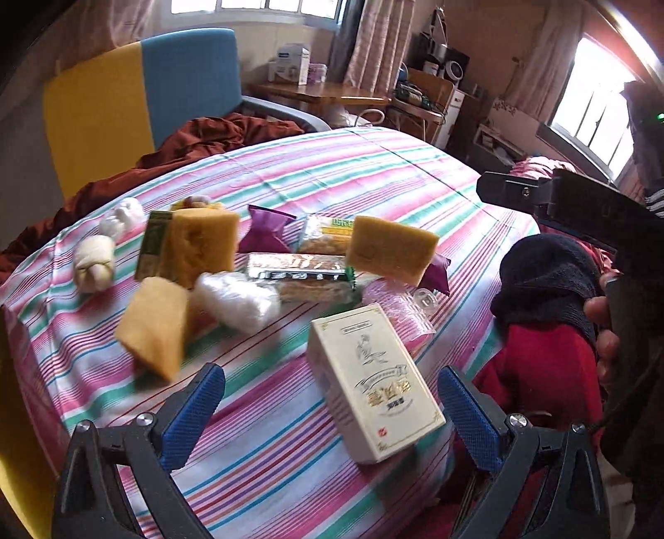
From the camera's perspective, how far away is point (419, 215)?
36.1 cm

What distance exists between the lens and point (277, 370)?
189 millimetres

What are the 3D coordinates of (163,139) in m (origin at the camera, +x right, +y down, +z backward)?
(-0.578, -0.522, -0.628)

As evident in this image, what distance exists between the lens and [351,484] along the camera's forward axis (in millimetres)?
141

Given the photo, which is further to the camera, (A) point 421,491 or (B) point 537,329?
(B) point 537,329

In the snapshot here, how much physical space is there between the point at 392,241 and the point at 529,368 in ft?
0.53

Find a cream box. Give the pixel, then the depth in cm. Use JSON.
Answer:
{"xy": [373, 383], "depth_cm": 14.6}

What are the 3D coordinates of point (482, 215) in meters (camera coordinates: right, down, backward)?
(0.287, -0.141, -0.408)

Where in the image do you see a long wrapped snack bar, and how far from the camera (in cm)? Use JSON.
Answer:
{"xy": [300, 272], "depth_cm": 23.2}

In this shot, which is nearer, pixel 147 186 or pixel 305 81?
pixel 147 186

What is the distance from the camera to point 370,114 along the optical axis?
967 millimetres

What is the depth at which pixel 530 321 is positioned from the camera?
17.5 centimetres

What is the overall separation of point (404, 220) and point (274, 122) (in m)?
0.51

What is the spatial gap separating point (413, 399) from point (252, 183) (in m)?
0.35

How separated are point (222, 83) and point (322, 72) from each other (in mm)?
714

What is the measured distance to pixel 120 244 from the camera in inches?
9.44

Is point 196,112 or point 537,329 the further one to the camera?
point 196,112

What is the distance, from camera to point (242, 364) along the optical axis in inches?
7.37

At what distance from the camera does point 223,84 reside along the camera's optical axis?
2.130 ft
